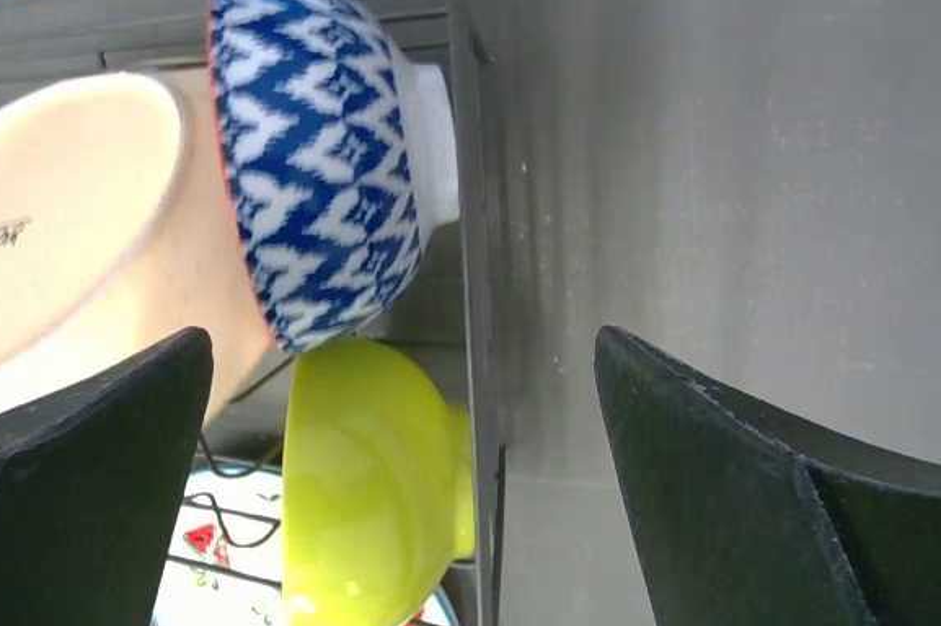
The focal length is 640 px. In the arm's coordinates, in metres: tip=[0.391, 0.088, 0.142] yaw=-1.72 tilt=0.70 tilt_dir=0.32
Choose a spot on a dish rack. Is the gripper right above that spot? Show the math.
Dish rack: pixel (48, 31)
Where the gripper would land: (516, 229)
Error right in the image ≈ -0.240 m
Error up in the image ≈ 0.081 m
Image right, in the arm's axes = (cos(yaw), sin(yaw)) = (cos(-1.72), sin(-1.72)) = (-0.149, -0.989)
Image up, in the arm's axes = (-sin(yaw), cos(yaw)) = (0.989, -0.149)
Move = error right × image right + error up × image up = -0.240 × (-0.149, -0.989) + 0.081 × (0.989, -0.149) = (0.116, 0.225) m
New position = tip + move = (0.391, 0.088) + (0.116, 0.225) = (0.507, 0.313) m
Length of the move = √(0.116² + 0.225²) = 0.253 m
Lined up (within 0.02 m)? 0.253 ≥ 0.02, so no
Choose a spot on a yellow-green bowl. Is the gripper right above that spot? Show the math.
Yellow-green bowl: pixel (377, 467)
Where the gripper would land: (516, 229)
Error right in the image ≈ -0.023 m
Error up in the image ≈ -0.062 m
Image right, in the arm's axes = (cos(yaw), sin(yaw)) = (cos(-1.72), sin(-1.72)) = (-0.149, -0.989)
Image up, in the arm's axes = (-sin(yaw), cos(yaw)) = (0.989, -0.149)
Move = error right × image right + error up × image up = -0.023 × (-0.149, -0.989) + (-0.062) × (0.989, -0.149) = (-0.058, 0.032) m
New position = tip + move = (0.391, 0.088) + (-0.058, 0.032) = (0.333, 0.120) m
Length of the move = √((-0.058)² + 0.032²) = 0.066 m
Lined up (within 0.02 m)? 0.066 ≥ 0.02, so no
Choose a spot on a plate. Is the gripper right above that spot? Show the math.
Plate: pixel (199, 605)
Where the gripper would land: (516, 229)
Error right in the image ≈ -0.188 m
Error up in the image ≈ -0.258 m
Image right, in the arm's axes = (cos(yaw), sin(yaw)) = (cos(-1.72), sin(-1.72)) = (-0.149, -0.989)
Image up, in the arm's axes = (-sin(yaw), cos(yaw)) = (0.989, -0.149)
Move = error right × image right + error up × image up = -0.188 × (-0.149, -0.989) + (-0.258) × (0.989, -0.149) = (-0.227, 0.224) m
New position = tip + move = (0.391, 0.088) + (-0.227, 0.224) = (0.164, 0.312) m
Length of the move = √((-0.227)² + 0.224²) = 0.319 m
Lined up (within 0.02 m)? 0.319 ≥ 0.02, so no
